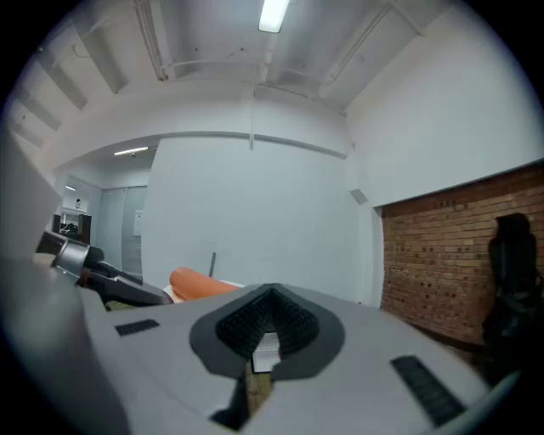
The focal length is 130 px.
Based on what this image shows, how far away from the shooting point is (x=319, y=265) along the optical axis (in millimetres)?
1219

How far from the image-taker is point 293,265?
116.0 cm

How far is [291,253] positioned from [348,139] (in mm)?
1778

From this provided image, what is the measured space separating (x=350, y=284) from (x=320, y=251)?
621 mm

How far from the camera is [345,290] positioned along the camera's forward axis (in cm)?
125.6

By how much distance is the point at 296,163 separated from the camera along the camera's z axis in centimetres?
131.7

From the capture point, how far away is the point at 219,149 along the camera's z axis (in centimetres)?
114.2

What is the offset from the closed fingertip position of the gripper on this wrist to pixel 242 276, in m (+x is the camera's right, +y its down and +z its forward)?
(-0.252, 0.450, 0.936)

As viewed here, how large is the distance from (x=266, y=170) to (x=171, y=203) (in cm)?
94.9

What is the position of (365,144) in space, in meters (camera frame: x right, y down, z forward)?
(1.221, -0.978, 1.324)

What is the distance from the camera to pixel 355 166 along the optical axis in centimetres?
137.1

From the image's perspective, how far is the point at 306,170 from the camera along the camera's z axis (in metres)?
1.337

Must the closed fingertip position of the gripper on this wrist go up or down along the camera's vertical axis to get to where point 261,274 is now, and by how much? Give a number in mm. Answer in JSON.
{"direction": "down", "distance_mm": 446}

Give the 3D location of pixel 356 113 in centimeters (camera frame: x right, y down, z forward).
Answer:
(123.6, -155.2, 137.3)

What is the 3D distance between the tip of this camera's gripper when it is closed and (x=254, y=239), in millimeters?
1024

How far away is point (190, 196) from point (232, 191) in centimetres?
38.2

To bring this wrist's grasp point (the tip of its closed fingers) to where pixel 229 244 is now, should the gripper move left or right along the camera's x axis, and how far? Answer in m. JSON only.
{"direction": "left", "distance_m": 0.366}

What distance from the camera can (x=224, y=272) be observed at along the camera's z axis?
1.014 metres

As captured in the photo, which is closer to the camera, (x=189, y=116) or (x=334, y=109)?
(x=189, y=116)

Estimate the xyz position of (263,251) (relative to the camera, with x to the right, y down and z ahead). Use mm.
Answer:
(-85, 288, 1114)

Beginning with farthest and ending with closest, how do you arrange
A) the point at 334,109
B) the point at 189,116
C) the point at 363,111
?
1. the point at 334,109
2. the point at 363,111
3. the point at 189,116

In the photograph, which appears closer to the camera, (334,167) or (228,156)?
(228,156)

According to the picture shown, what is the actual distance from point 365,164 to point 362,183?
0.983 ft

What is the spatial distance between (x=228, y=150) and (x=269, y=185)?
1.822 feet

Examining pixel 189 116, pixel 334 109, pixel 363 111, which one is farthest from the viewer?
pixel 334 109

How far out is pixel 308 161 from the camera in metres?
1.361
